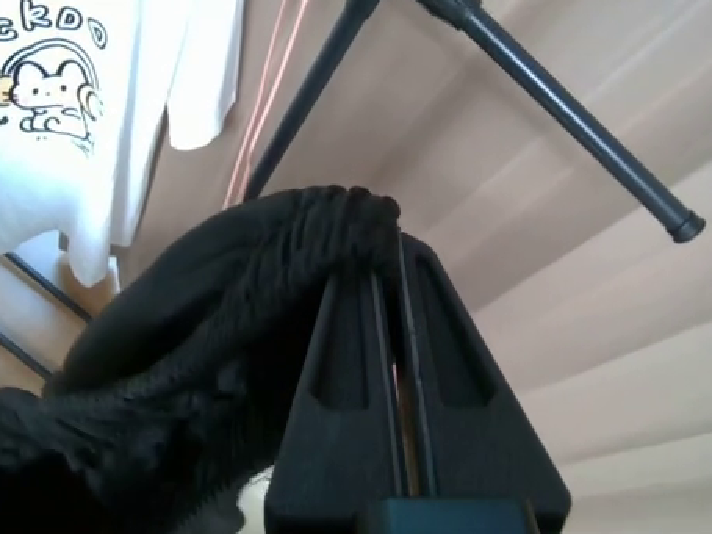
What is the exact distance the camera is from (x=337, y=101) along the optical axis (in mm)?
712

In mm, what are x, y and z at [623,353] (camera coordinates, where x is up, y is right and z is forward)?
(-124, 385, 737)

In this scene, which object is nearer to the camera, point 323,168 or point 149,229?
point 323,168

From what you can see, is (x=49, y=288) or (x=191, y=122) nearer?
(x=191, y=122)

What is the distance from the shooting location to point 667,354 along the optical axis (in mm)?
704

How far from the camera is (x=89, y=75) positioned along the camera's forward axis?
2.185 feet

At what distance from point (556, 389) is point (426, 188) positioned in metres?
0.41

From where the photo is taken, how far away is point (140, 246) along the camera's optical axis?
112.8cm

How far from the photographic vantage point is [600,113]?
1.810ft

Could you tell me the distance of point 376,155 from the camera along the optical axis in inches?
29.42

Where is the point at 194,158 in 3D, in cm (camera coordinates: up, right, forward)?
(18.9, -28.2, 89.8)

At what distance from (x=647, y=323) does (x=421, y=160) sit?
1.222 ft

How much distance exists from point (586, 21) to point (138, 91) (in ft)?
1.79

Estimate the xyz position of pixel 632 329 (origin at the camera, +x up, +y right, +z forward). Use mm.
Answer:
(-86, 380, 703)

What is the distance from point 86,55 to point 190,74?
128 mm

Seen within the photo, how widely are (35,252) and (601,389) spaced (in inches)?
51.89

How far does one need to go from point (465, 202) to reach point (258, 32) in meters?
0.36

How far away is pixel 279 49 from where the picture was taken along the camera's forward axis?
2.278ft

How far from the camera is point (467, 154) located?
0.66 metres

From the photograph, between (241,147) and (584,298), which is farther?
(241,147)

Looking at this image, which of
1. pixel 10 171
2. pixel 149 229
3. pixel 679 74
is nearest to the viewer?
pixel 679 74

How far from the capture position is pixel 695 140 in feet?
1.73

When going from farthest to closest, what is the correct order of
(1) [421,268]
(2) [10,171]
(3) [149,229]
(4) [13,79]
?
(3) [149,229], (2) [10,171], (4) [13,79], (1) [421,268]
